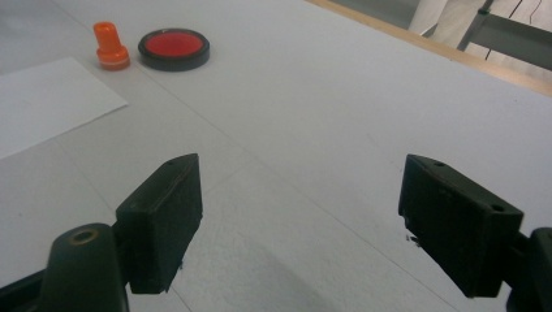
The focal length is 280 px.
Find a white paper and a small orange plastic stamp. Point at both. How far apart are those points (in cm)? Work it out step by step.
White paper: at (54, 98), depth ≈ 22.6 cm
Small orange plastic stamp: at (112, 52), depth ≈ 25.2 cm
Offset in the image plane ≈ 5.6 cm
Depth offset = 25.2 - 22.6 = 2.6 cm
Distance = √(offset in the image plane² + depth offset²) = √(5.6² + 2.6²) = 6.2 cm
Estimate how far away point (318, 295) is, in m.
0.141
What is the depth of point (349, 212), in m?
0.178
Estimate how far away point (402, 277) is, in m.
0.152
